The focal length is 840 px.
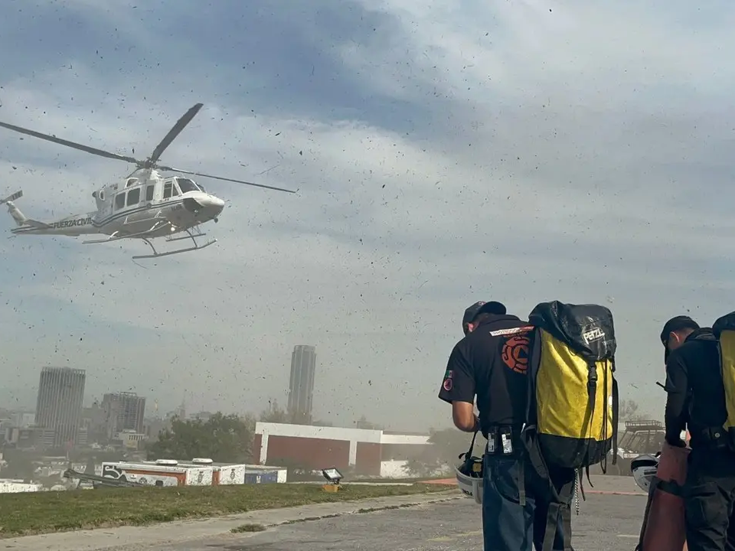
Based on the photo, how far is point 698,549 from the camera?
4507 millimetres

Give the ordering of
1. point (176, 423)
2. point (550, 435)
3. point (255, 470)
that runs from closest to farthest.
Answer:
1. point (550, 435)
2. point (255, 470)
3. point (176, 423)

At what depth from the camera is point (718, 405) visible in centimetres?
450

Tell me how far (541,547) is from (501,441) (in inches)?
25.4

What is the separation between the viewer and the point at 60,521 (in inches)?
375

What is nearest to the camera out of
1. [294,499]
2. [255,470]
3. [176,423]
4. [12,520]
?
[12,520]

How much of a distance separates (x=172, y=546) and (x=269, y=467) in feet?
140

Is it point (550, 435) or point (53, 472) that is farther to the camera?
point (53, 472)

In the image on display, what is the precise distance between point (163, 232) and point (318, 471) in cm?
4332

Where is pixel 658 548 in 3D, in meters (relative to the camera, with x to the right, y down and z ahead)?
(1.64, 1.54, 4.77)

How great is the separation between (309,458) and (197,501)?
5891 cm

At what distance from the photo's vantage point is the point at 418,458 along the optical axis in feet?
213

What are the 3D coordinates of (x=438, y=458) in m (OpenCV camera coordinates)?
(5.11, 13.18, 60.89)

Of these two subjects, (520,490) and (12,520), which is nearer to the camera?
(520,490)

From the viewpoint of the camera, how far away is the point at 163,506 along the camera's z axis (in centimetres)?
1148

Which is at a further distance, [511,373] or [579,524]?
[579,524]

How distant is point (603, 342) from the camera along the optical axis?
4352 millimetres

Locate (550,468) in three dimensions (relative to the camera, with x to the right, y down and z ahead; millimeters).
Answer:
(956, 1008, 4400)

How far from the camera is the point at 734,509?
4.58 m

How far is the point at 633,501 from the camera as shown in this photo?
15112 mm

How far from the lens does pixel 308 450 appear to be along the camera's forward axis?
7008 centimetres

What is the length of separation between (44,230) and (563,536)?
98.1 feet

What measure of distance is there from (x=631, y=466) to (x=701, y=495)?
1083mm
